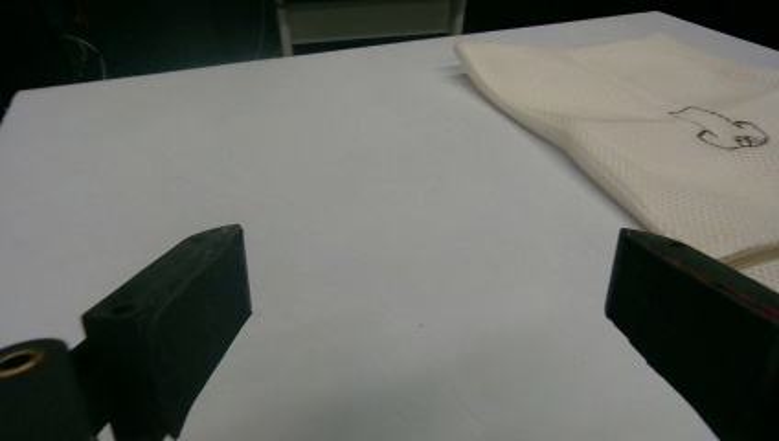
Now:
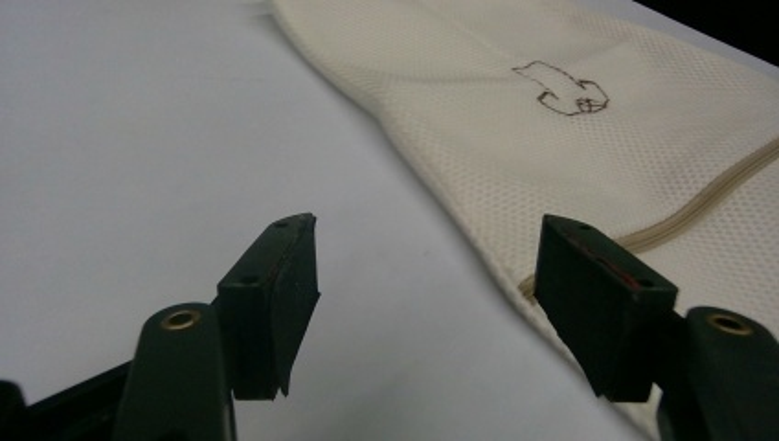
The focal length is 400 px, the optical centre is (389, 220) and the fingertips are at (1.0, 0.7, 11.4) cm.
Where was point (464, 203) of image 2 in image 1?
[650, 207]
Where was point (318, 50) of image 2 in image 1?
[508, 98]
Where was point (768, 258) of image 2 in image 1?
out of view
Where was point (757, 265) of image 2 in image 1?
out of view
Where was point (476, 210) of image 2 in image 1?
[660, 212]
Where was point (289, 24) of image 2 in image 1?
[481, 79]
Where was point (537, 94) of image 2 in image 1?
[696, 132]
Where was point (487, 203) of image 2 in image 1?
[669, 207]
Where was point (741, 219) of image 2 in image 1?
out of view
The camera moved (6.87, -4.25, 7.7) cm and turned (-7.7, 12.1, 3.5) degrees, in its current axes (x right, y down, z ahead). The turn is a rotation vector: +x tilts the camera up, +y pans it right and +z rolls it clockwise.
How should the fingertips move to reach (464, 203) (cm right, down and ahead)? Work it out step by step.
Same point in image 1: (650, 207)
Lens distortion: small
With the camera's turn undone = (650, 207) rotated by (7.7, -12.1, -3.5) degrees = (543, 144)
Disparity in x = 543 - 464 = 79 px
Pixels from centre = 543 - 389 = 154 px
Depth = (focal length * move right - pixels from centre * move ahead) / disparity = (400 * 6.87 - 154 * 7.7) / 79 = (2748 - 1185.8) / 79 = 1562.2 / 79 = 19.8 cm
Right of the camera = (x - centre x) * depth / focal length = (464 - 389) * 19.8 / 400 = 3.7 cm
Down from the camera = (y - centre y) * depth / focal length = (203 - 220) * 19.8 / 400 = -0.8 cm
Offset = (right, down, depth) - fingertips = (3.7, -0.8, 19.8) - (1.0, 0.7, 11.4) = (2.7, -1.5, 8.4) cm
Would the fingertips close on that exact spot? no
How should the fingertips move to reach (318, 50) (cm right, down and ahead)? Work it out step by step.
Same point in image 1: (508, 98)
Lens distortion: small
With the camera's turn undone = (508, 98) rotated by (7.7, -12.1, -3.5) degrees = (415, 38)
Disparity in x = 415 - 318 = 97 px
Pixels from centre = 415 - 389 = 26 px
Depth = (focal length * move right - pixels from centre * move ahead) / disparity = (400 * 6.87 - 26 * 7.7) / 97 = (2748 - 200.2) / 97 = 2547.8 / 97 = 26.3 cm
Right of the camera = (x - centre x) * depth / focal length = (318 - 389) * 26.3 / 400 = -4.7 cm
Down from the camera = (y - centre y) * depth / focal length = (50 - 220) * 26.3 / 400 = -11.2 cm
Offset = (right, down, depth) - fingertips = (-4.7, -11.2, 26.3) - (1.0, 0.7, 11.4) = (-5.7, -11.9, 14.9) cm
Would the fingertips close on that exact spot? no
